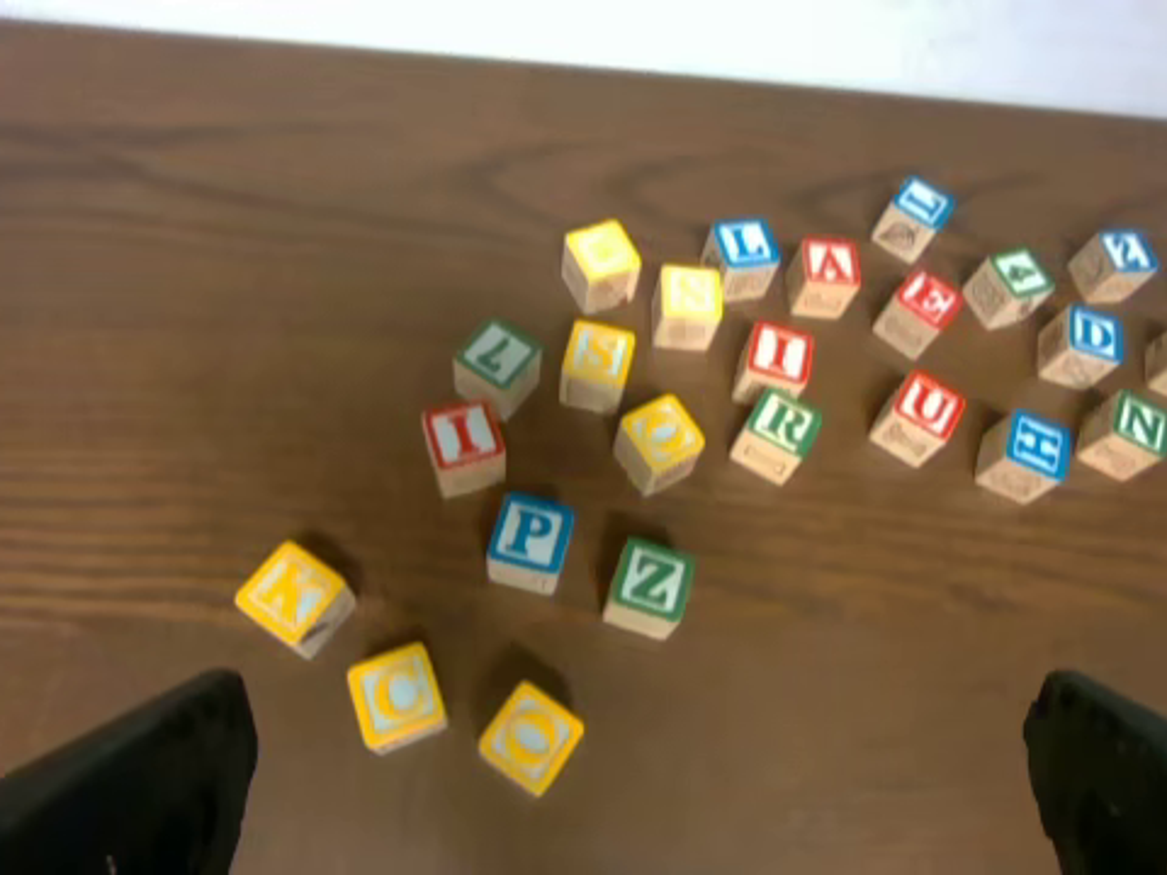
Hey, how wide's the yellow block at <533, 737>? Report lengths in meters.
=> About 0.030 m.
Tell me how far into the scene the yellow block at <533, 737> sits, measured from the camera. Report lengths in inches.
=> Close to 11.5 in.
